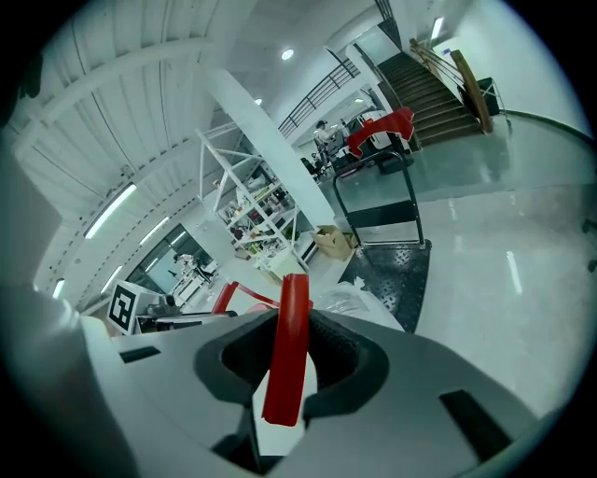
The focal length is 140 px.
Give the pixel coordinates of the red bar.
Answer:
(288, 355)

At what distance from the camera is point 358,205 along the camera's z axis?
1.652 meters

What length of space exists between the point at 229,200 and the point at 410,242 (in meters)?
2.878

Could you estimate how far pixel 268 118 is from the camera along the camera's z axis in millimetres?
1232

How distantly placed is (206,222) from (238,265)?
2680mm

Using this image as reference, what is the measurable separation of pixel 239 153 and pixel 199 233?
495.1 cm

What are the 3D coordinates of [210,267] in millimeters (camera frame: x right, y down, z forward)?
(-3540, 1054, 5292)

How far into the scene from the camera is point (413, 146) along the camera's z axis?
5.600 feet

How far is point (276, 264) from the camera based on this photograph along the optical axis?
146.3 centimetres

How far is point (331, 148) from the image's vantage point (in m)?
2.985

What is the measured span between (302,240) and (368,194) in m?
1.111

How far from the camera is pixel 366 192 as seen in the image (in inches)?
71.31

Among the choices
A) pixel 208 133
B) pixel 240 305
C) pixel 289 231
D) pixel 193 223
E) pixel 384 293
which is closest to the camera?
pixel 384 293

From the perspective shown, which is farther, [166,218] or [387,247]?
[166,218]

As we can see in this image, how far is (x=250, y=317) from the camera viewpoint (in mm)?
86

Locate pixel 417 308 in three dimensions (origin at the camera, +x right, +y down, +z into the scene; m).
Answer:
(0.622, 0.340, 0.547)

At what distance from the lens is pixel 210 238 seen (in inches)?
205.39

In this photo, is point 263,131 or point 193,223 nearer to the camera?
point 263,131
